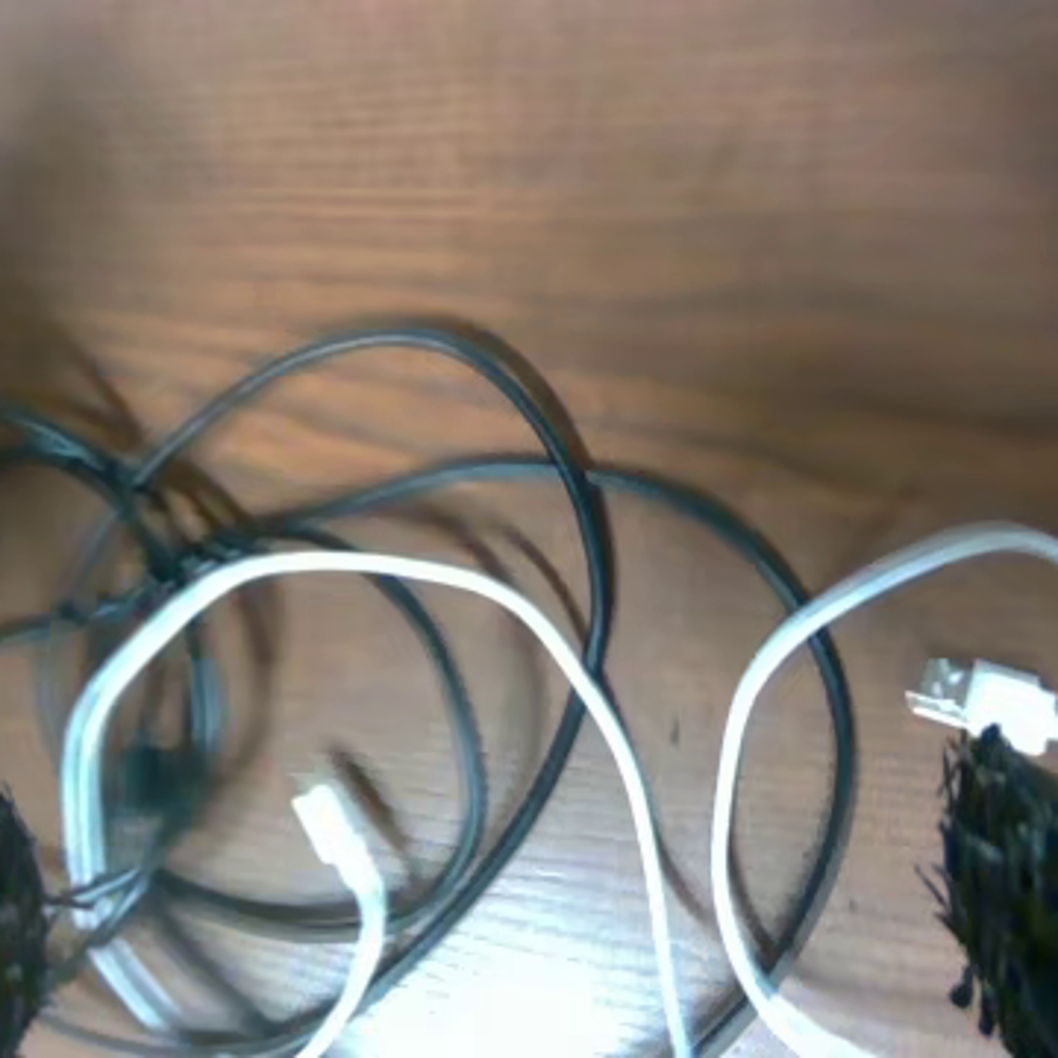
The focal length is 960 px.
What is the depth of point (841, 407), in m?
0.23
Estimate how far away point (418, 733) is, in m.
0.24
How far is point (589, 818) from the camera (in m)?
0.23
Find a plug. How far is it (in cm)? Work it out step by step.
Location: (980, 695)
Opposite edges: (975, 732), (999, 666)
Size in pixels = √((999 - 975)² + (732 - 666)²) = 70 px
Real size ≈ 1.6 cm
Depth = focal length · real size / size in pixels = 960 · 1.6 / 70 = 21.9 cm
